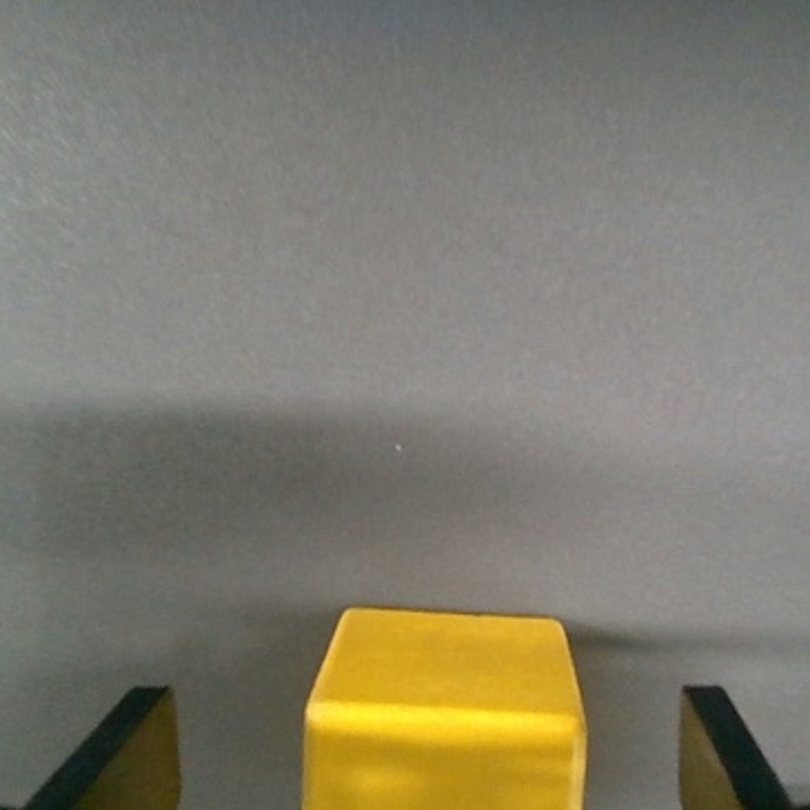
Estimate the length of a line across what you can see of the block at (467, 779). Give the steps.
Physical size ≈ 4.8 cm
Endpoints: (302, 774), (584, 783)
Apparent size = √((584 - 302)² + (783 - 774)²) = 282 px
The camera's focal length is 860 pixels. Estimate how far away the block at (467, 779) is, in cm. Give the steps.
Depth = focal length · physical size / apparent size = 860 · 4.8 / 282 = 14.6 cm
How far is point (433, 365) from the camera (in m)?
0.189
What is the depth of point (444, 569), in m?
0.194
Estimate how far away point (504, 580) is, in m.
0.195
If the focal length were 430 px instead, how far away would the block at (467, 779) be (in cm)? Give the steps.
Depth = focal length · physical size / apparent size = 430 · 4.8 / 282 = 7.3 cm
